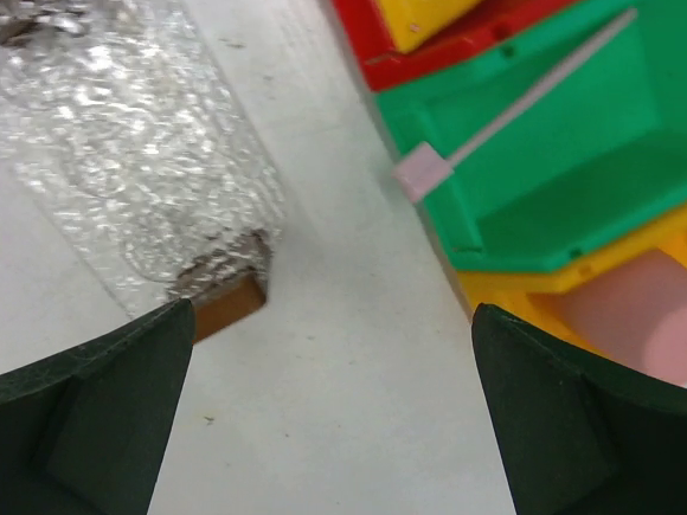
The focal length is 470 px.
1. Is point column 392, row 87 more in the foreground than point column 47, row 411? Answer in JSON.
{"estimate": false}
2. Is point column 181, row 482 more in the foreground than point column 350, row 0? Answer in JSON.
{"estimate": false}
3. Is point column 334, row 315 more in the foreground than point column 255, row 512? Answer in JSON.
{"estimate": true}
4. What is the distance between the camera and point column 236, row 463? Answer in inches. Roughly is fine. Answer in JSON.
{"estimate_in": 15}
